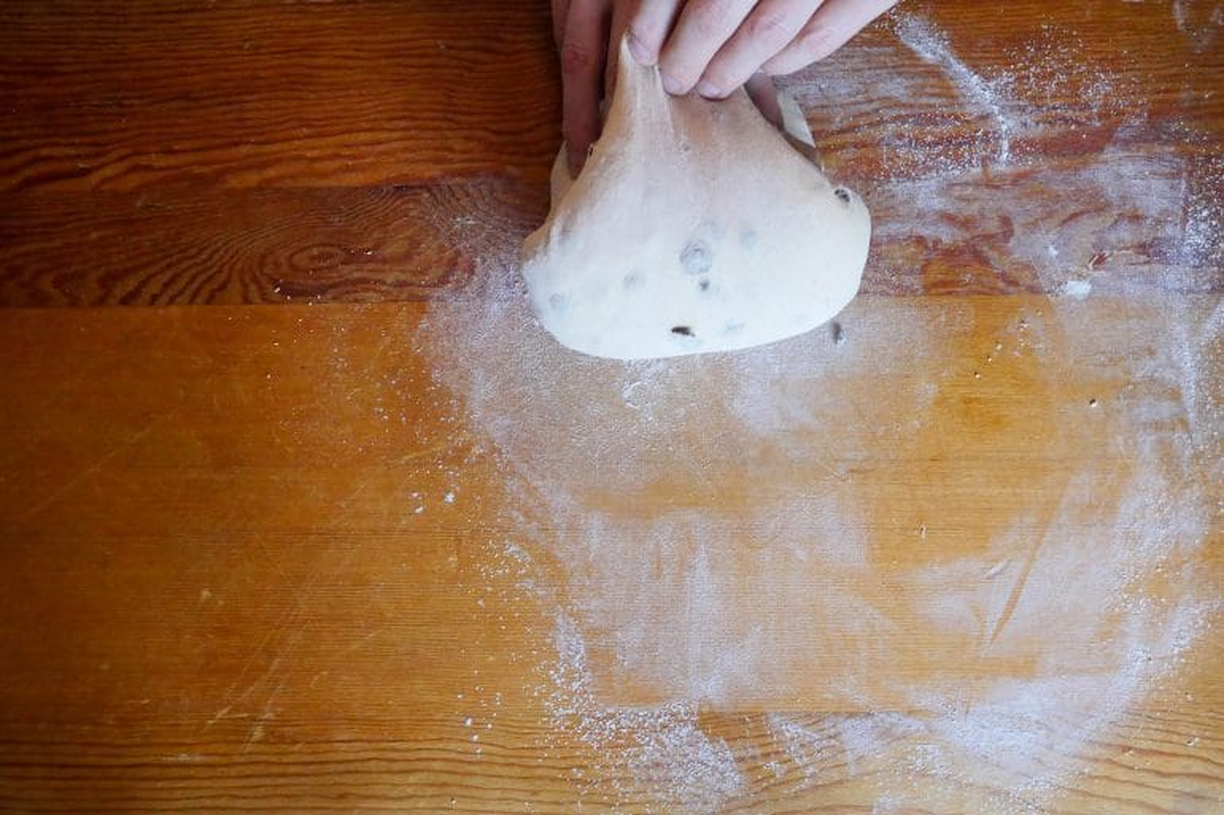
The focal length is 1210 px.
- sensor-to-dough at [692, 232] distance: 0.619 m.
- measured distance the dough at [692, 232] to the spot at [881, 655]: 0.277 m.
- the spot at [477, 145] distance to camera: 0.708 m.
- depth at the spot at [444, 256]: 0.710 m.
- the spot at [1210, 471] z-depth: 0.707 m.
- the spot at [881, 655] depth: 0.707 m.
